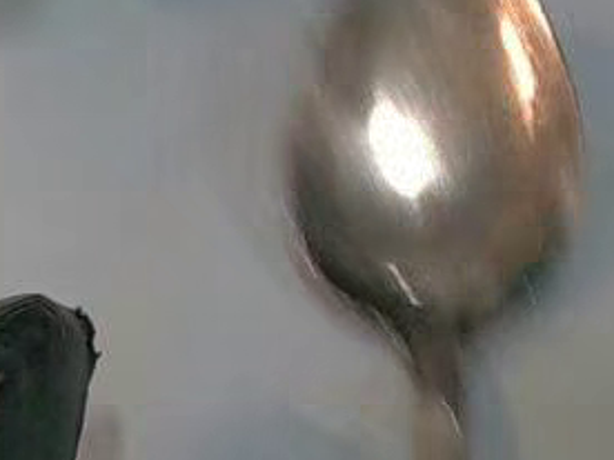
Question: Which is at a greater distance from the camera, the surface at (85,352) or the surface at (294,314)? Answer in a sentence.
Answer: It would be the surface at (294,314).

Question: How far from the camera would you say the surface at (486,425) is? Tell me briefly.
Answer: Somewhere near 111 mm.

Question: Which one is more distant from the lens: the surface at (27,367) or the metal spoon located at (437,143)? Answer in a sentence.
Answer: My answer is the metal spoon located at (437,143).

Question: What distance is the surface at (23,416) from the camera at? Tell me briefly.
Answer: Looks like 78 mm.

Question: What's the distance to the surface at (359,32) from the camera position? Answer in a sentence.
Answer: It's about 132 mm away.

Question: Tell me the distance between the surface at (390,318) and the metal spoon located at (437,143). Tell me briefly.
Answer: Looks like 24 mm.

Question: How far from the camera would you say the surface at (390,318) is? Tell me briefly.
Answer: Maybe 118 mm.

